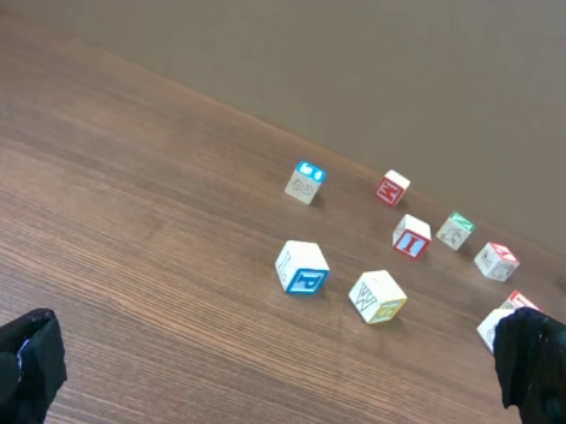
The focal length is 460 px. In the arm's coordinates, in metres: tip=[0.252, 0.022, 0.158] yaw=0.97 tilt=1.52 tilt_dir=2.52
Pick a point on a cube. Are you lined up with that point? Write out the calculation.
Cube: pixel (376, 294)
Where the gripper would land if lowered straight down: below the image
Offset right in the image ~ 0.140 m
Offset up in the image ~ 0.205 m
Image right, in the arm's axes = (cos(yaw), sin(yaw)) = (cos(0.97), sin(0.97)) = (0.565, 0.825)
Image up, in the arm's axes = (-sin(yaw), cos(yaw)) = (-0.825, 0.565)
Move = offset right * image right + offset up * image up = 0.140 * (0.565, 0.825) + 0.205 * (-0.825, 0.565) = (-0.090, 0.231) m
New position = tip + move = (0.252, 0.022) + (-0.090, 0.231) = (0.162, 0.253) m
Distance to move = sqrt((-0.090)**2 + 0.231**2) = 0.248 m
Lined up (within 0.02 m)? 0.248 >= 0.02, so no
